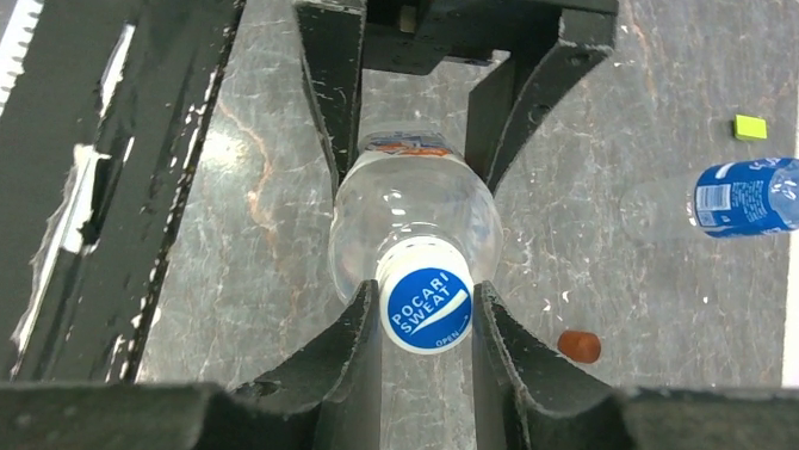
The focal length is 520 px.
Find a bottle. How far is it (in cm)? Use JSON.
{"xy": [425, 240], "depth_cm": 15.5}
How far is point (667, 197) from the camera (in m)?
0.492
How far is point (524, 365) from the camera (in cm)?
8.5
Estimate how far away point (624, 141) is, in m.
0.562
